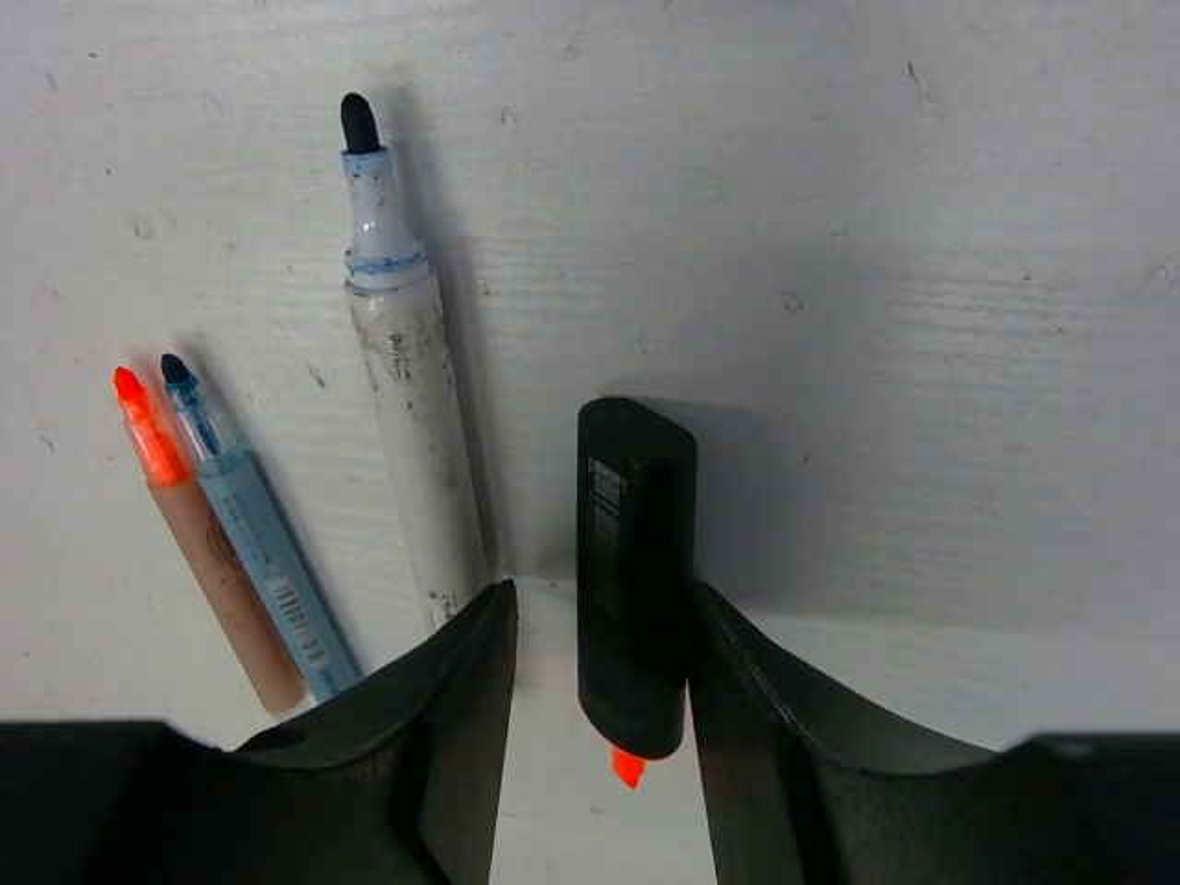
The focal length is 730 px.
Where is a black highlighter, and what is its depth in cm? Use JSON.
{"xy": [637, 460], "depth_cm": 11.4}
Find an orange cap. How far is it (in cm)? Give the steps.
Position in the image: (166, 465)
Edges: (116, 368), (174, 484)
Size in pixels = √((174 − 116)² + (484 − 368)²) = 130 px
Real size ≈ 2.6 cm
Depth = focal length × real size ÷ size in pixels = 730 × 2.6 ÷ 130 = 14.6 cm
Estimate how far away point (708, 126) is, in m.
0.099
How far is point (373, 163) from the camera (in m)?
0.103
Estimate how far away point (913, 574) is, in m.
0.134
